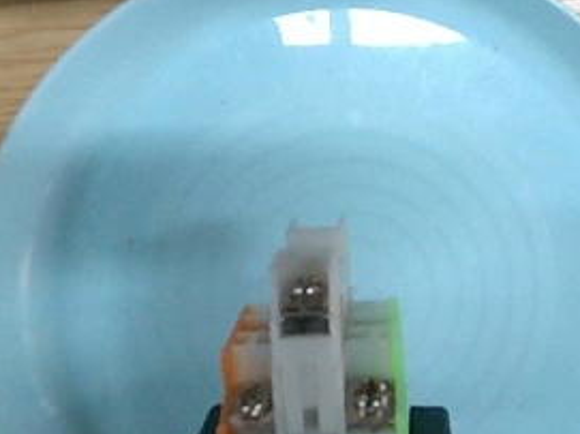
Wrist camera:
Q1. The spot at pixel (232, 272) is how far from the pale blue round plate @ (525, 178) in centimetres? Number only.
A1. 8.1

